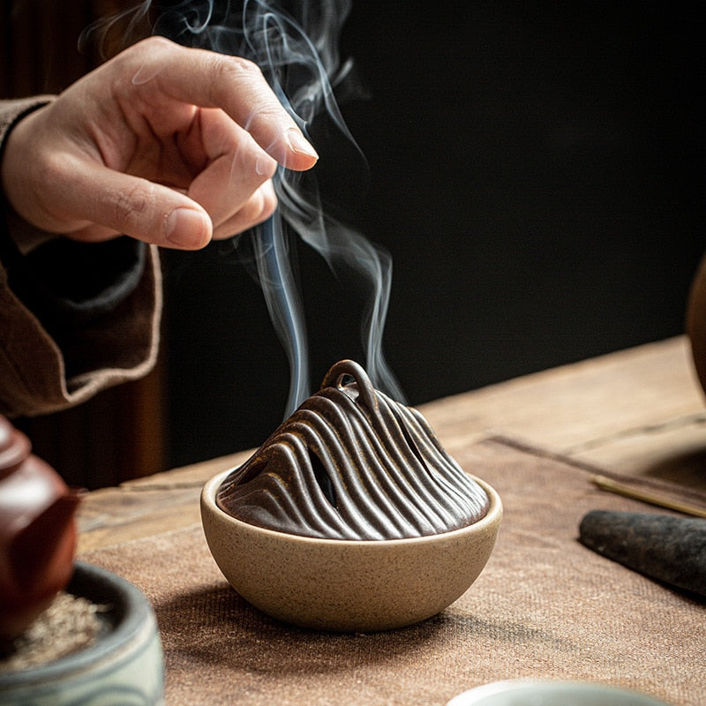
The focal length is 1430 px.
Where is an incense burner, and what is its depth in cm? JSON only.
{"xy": [349, 514], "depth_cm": 51.7}
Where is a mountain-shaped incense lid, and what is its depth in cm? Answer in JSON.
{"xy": [354, 471], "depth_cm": 53.0}
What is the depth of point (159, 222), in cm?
62.6
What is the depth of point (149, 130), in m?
0.74
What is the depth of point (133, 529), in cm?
66.5
